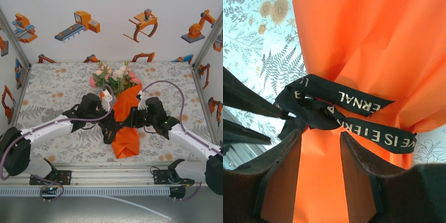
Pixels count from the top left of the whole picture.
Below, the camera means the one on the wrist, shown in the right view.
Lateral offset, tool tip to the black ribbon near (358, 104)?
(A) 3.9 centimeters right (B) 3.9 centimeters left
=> A
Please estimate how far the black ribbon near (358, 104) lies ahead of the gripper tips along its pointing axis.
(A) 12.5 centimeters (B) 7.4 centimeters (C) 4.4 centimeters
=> C
